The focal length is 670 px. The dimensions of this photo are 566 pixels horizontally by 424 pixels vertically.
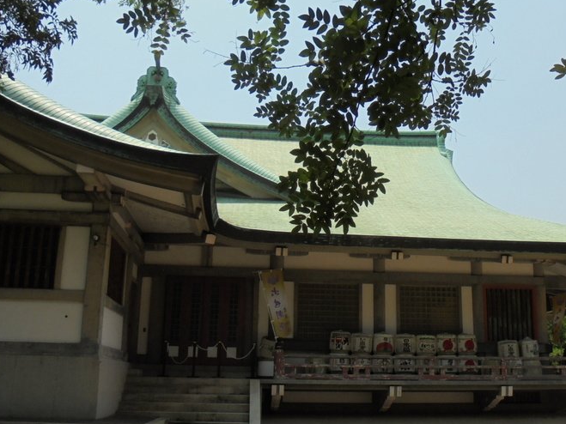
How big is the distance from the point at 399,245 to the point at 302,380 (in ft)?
11.2

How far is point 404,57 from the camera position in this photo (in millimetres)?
4309

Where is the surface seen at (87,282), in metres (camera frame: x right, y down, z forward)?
(-3.05, 1.11, 10.74)

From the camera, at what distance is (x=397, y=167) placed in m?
20.5

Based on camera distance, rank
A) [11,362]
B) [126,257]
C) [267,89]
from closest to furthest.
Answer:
[267,89]
[11,362]
[126,257]

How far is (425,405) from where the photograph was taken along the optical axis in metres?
15.0

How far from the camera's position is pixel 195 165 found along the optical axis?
962cm

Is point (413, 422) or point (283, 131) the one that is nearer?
point (283, 131)

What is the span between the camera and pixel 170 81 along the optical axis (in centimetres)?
1760

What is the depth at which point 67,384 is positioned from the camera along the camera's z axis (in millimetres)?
10345

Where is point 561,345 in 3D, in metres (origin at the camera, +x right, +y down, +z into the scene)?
(7.19, 3.45, 17.05)

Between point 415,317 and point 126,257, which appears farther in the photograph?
point 415,317

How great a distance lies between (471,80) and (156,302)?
10.9 m

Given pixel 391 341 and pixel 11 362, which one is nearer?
pixel 11 362

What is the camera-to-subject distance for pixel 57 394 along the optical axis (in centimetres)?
1030

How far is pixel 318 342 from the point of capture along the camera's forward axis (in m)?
15.4

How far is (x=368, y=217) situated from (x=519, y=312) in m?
4.38

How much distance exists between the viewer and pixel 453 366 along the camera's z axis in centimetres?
1377

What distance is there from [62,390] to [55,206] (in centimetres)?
290

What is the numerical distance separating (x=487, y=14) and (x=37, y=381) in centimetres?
839

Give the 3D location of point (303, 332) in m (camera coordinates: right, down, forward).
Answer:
(0.48, 2.77, 15.46)

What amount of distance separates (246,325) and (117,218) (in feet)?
15.5

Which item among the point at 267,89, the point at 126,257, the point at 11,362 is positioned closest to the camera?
the point at 267,89
